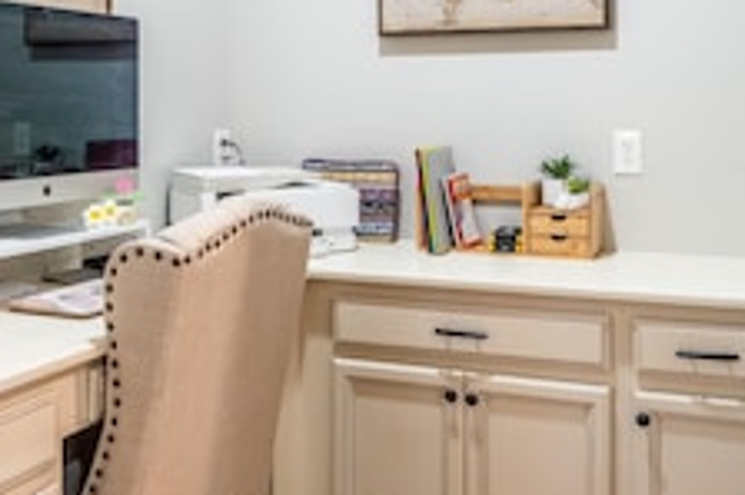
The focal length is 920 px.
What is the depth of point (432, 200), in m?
2.598
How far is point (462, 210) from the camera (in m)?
2.643
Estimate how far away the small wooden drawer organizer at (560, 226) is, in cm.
250.0
